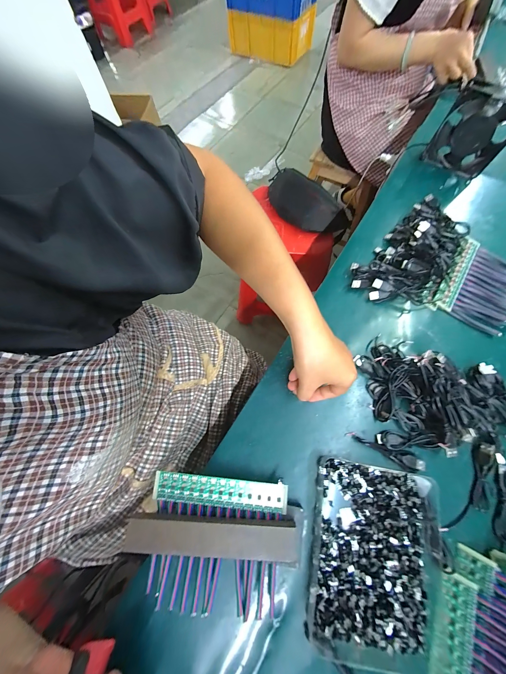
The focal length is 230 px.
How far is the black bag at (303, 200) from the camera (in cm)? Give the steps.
Opposite edges: (270, 181), (346, 228)
True span: about 27.7 cm
Span in the image = sqrt((346 - 270)^2 + (228 - 181)^2) = 89 px
Depth = focal length * true span / span in the image = 230 * 27.7 / 89 = 71.6 cm
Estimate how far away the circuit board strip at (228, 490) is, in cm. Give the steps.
Opposite edges: (153, 485), (287, 499)
True span: about 16.7 cm
Span in the image = sqrt((287 - 153)^2 + (499 - 485)^2) = 135 px
Depth = focal length * true span / span in the image = 230 * 16.7 / 135 = 28.5 cm
